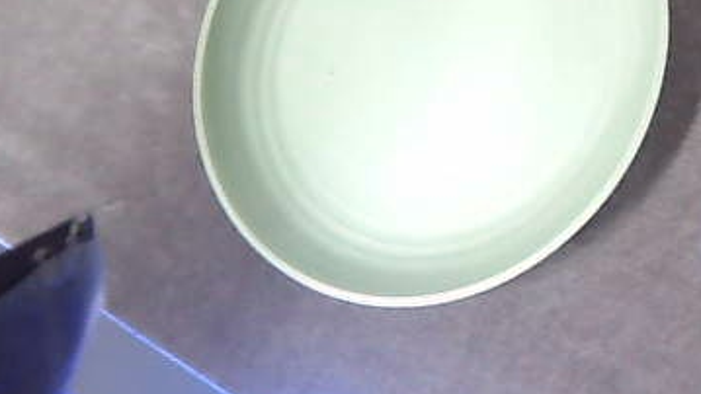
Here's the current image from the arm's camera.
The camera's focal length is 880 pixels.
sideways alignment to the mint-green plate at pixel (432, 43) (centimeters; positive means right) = 0.9
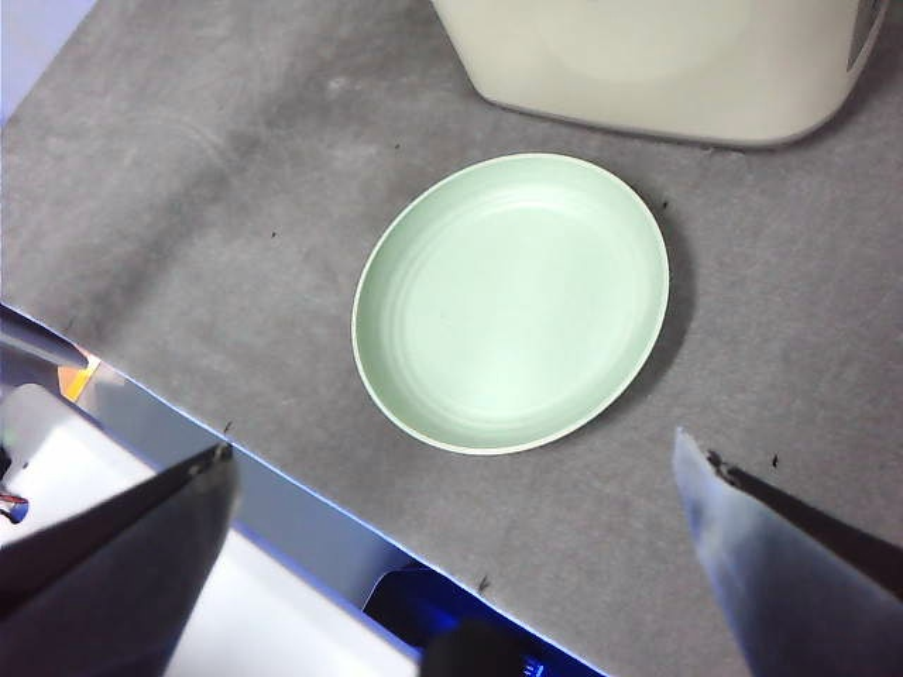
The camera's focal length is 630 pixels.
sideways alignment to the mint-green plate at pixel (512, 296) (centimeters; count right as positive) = 3.2
